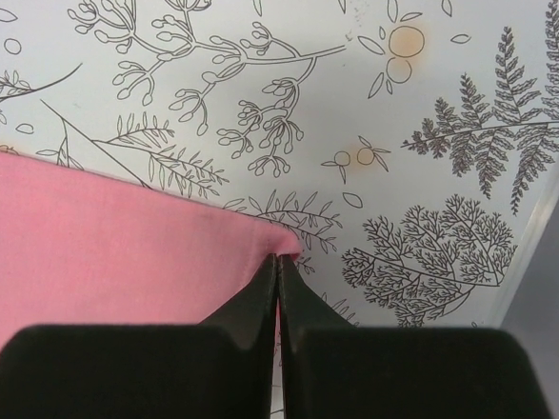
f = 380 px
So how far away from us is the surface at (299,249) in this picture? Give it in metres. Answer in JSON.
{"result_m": 0.153}
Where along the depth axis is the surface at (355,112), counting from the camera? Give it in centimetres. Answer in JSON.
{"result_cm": 14.2}
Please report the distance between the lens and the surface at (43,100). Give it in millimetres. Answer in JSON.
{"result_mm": 145}
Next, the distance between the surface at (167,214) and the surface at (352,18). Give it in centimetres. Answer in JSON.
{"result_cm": 10.3}
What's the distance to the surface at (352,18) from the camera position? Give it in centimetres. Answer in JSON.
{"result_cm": 13.5}
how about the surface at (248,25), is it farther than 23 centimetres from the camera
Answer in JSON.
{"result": false}
